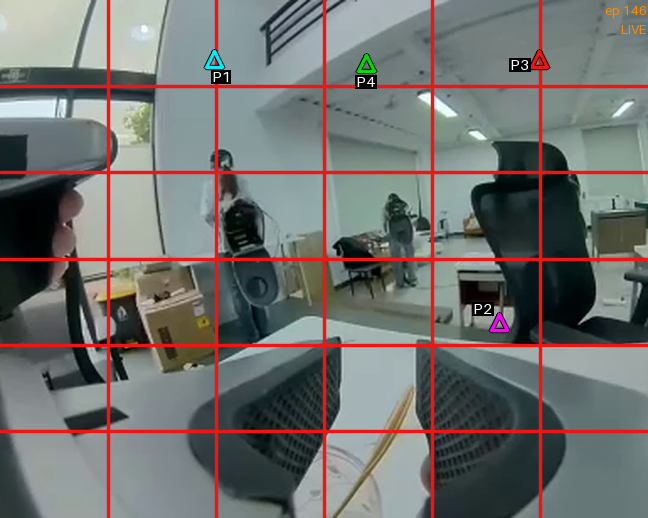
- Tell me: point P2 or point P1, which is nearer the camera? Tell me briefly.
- Looks like point P2.
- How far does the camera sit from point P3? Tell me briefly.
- Maybe 1.71 meters.
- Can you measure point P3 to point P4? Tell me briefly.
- Just about 2.14 meters.
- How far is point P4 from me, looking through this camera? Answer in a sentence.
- Its depth is about 2.24 meters.
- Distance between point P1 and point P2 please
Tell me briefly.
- Close to 3.96 meters.
